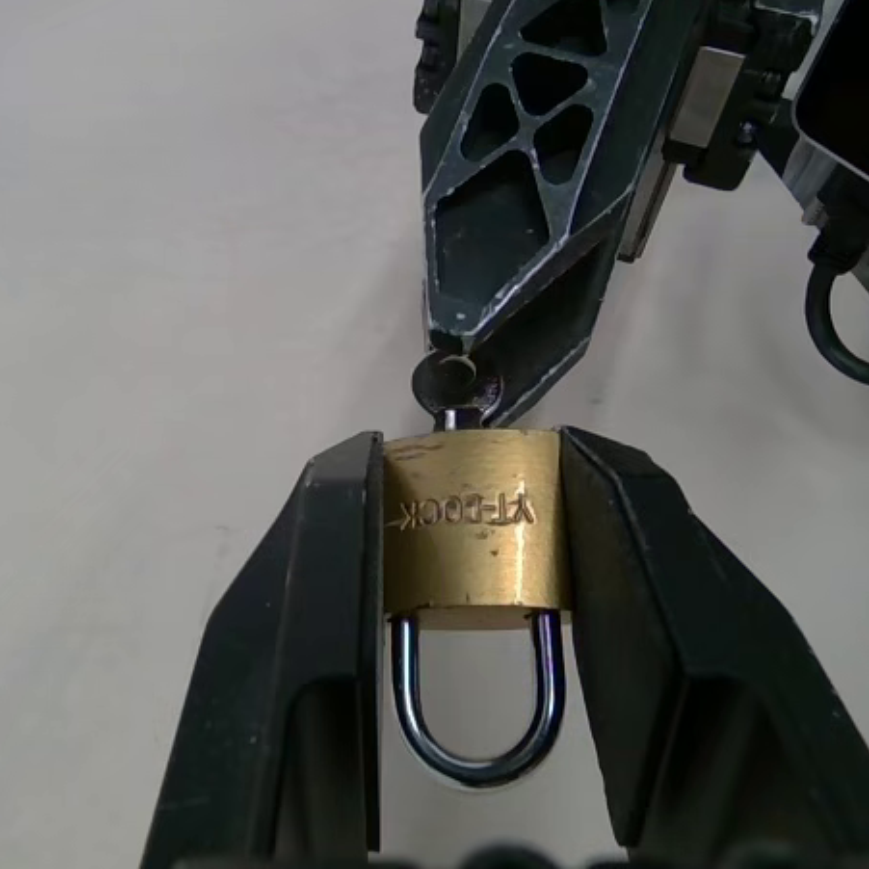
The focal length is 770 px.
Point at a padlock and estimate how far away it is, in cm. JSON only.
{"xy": [473, 542], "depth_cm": 9.3}
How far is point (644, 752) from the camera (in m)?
0.068
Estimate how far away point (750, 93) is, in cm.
13.5
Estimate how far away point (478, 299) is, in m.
0.096
